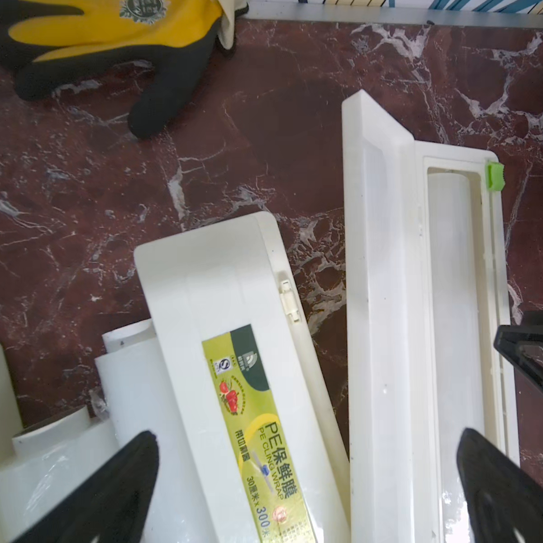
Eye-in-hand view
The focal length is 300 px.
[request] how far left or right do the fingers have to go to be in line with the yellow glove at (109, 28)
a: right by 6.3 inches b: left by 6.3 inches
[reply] b: left by 6.3 inches
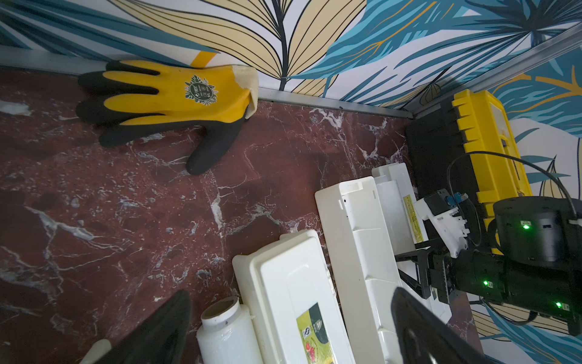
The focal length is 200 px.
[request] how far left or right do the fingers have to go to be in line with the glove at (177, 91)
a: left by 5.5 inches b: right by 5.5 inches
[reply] a: left by 5.5 inches
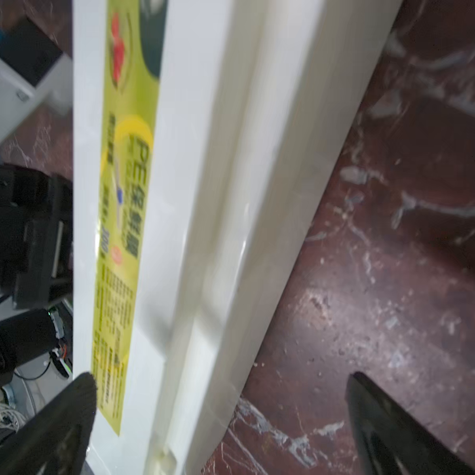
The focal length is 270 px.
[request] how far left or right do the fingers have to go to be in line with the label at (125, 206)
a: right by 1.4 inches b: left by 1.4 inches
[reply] b: left by 1.4 inches
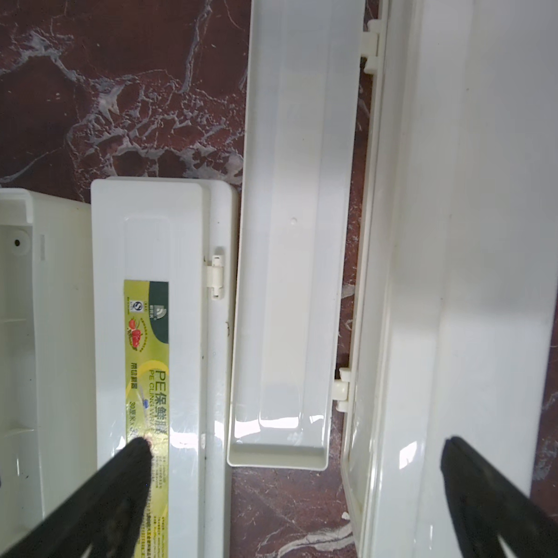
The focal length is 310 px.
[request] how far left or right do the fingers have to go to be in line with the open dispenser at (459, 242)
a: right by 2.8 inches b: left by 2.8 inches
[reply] a: right by 2.8 inches
